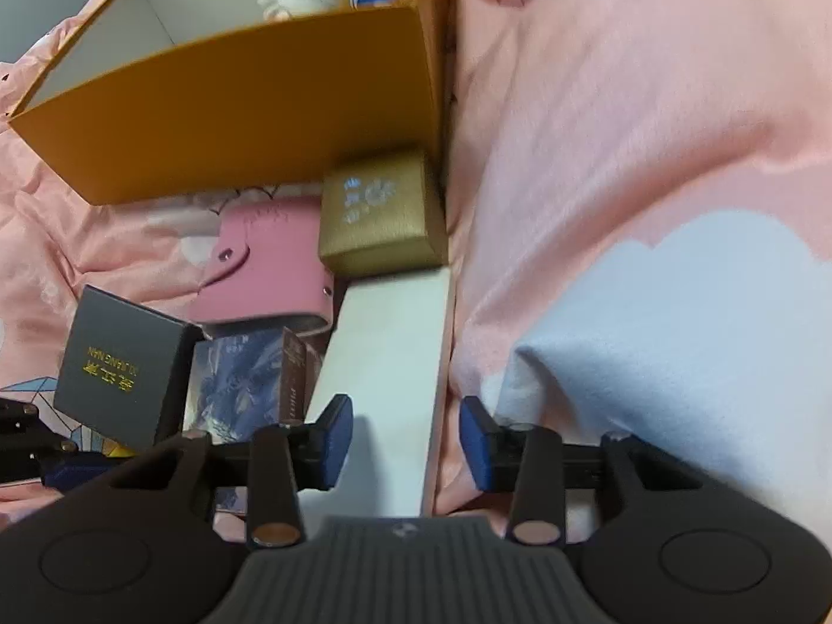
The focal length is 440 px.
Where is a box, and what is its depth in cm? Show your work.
Pixel: (383, 218)
Opposite edges: (321, 222), (440, 206)
Span in the image = sqrt((440 - 321)^2 + (222 - 206)^2) = 120 px
Actual span: about 6.3 cm
Distance = focal length * actual span / span in the image = 440 * 6.3 / 120 = 23.1 cm
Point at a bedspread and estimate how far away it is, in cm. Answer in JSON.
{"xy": [669, 170], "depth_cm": 13.3}
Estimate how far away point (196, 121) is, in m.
0.214
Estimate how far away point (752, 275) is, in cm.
9.3
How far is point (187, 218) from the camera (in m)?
0.275
